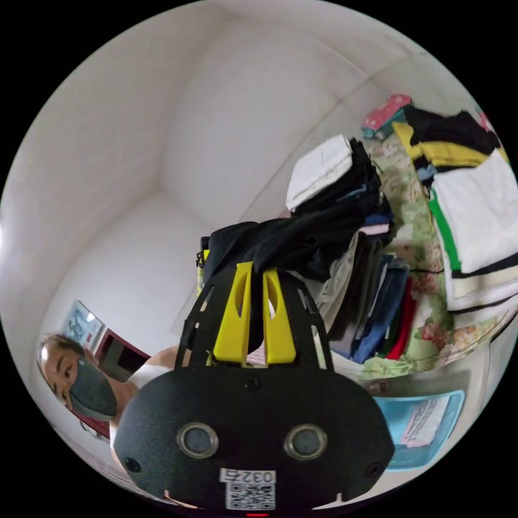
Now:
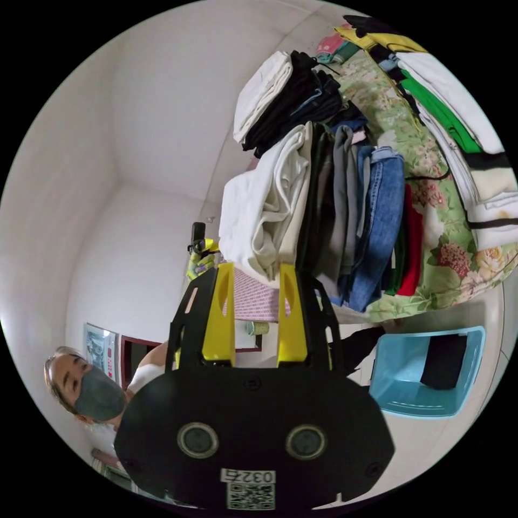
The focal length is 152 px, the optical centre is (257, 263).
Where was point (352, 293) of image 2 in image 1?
[357, 351]
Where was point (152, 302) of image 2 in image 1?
[150, 310]
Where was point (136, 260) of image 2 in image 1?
[148, 265]
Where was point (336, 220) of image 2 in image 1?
[359, 305]
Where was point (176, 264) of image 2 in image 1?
[185, 283]
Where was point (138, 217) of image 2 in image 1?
[164, 226]
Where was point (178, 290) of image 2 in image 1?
[179, 308]
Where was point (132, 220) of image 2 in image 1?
[157, 228]
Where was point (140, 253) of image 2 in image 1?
[155, 260]
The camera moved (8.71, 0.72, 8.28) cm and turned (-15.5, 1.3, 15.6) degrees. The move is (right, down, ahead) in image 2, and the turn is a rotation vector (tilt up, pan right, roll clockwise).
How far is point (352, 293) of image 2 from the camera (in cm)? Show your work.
Match in image 1: (357, 351)
Lens distortion: too large to triangulate
Depth by eye ≈ 15.1 cm
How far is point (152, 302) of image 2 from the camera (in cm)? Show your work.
Match in image 1: (150, 310)
Lens distortion: too large to triangulate
Depth by eye ≈ 157.4 cm
